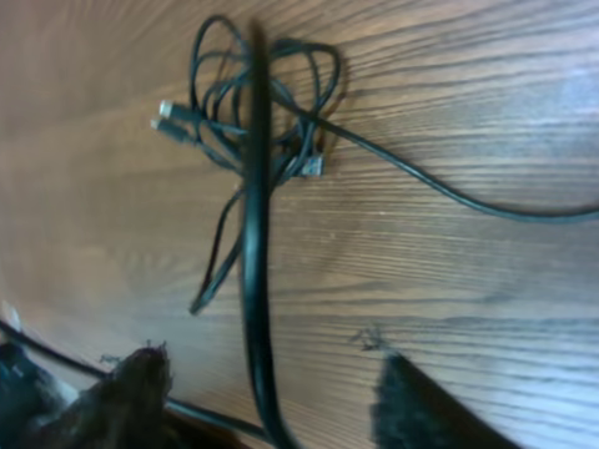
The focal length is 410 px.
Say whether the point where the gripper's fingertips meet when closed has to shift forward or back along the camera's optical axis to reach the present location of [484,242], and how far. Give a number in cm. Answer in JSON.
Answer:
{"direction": "forward", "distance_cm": 13.6}

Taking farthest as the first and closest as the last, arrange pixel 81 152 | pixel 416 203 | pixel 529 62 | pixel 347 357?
pixel 81 152 > pixel 347 357 > pixel 416 203 > pixel 529 62

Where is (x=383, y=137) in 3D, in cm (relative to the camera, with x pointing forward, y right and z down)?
(25.2, 5.1, -5.3)

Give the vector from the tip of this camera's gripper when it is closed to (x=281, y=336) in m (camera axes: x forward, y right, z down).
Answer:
(0.248, -0.010, 0.060)

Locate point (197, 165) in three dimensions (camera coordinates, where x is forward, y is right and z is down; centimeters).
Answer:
(36.0, -9.2, -5.3)

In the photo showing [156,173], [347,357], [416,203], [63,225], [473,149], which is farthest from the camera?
[63,225]

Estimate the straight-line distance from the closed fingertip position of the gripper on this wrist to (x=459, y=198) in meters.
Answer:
0.174

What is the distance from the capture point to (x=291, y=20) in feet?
0.894

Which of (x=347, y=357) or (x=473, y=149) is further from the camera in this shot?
(x=347, y=357)

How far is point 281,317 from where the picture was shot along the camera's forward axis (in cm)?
33.8

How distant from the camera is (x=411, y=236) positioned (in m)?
0.255

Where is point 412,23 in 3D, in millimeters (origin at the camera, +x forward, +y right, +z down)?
(228, 63, -113)

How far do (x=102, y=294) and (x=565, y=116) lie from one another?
534 millimetres

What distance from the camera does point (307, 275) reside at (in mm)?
312

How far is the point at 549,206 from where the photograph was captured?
0.684 feet

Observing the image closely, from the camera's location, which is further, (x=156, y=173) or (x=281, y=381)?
(x=156, y=173)

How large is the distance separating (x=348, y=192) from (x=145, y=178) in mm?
240

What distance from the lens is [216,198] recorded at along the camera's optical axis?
0.354m

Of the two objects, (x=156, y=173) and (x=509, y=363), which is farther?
(x=156, y=173)

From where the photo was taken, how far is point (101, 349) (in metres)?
0.570

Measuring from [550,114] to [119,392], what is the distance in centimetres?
21.7

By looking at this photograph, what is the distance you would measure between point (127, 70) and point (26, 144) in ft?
1.007

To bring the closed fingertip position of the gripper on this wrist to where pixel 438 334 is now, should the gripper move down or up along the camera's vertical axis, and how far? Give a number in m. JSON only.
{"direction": "down", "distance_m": 0.035}

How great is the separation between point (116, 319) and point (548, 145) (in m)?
0.511

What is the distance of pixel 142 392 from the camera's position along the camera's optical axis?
0.239ft

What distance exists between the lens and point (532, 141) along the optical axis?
8.14 inches

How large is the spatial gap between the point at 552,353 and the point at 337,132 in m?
0.175
